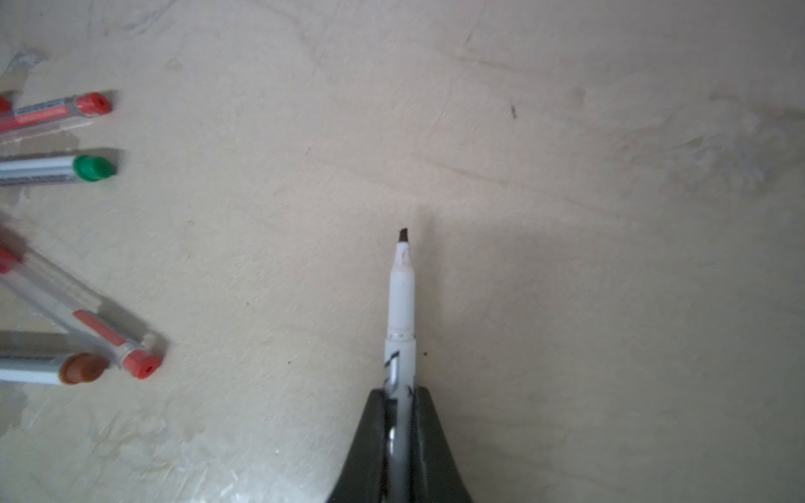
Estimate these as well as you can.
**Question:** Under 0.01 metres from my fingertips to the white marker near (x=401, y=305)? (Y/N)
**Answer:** N

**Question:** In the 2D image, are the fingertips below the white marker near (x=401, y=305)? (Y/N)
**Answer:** Y

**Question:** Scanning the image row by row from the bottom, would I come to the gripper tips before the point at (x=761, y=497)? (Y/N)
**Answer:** N

